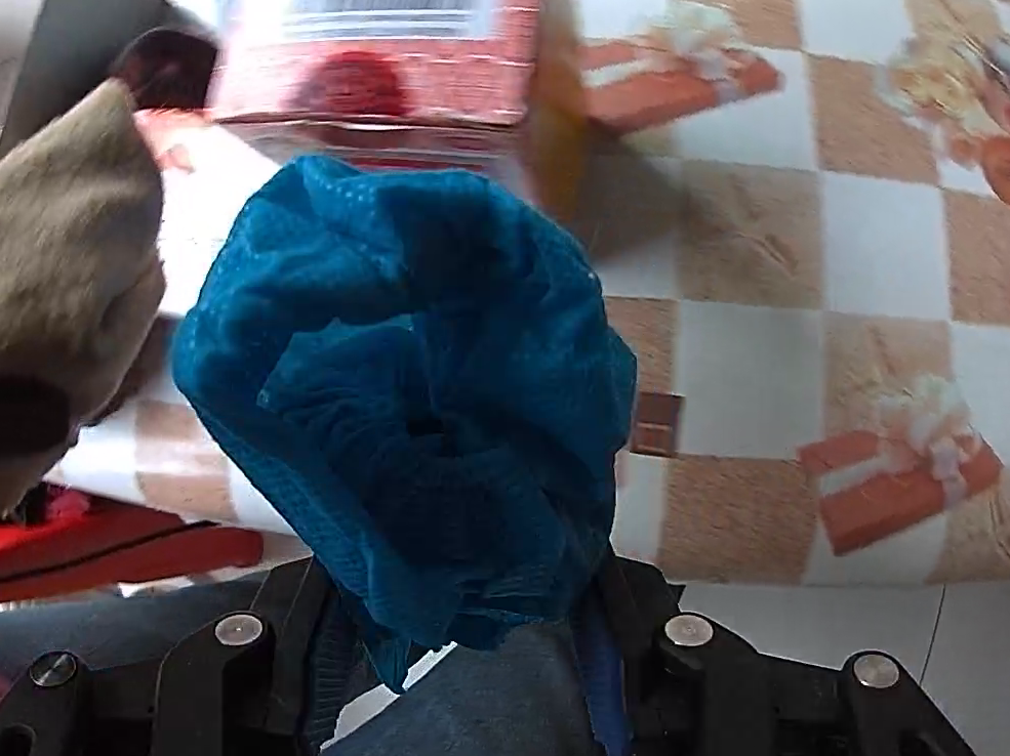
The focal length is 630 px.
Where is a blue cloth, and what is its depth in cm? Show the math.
Pixel: (403, 352)
Opposite edges: (268, 500), (593, 274)
Apparent size = √((593 − 268)² + (500 − 274)²) = 396 px
Real size ≈ 5.0 cm
Distance from the camera = focal length × real size / apparent size = 630 × 5.0 / 396 = 8.0 cm
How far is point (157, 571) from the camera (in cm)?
69.3
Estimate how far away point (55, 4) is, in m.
0.246
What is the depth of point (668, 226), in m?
0.255
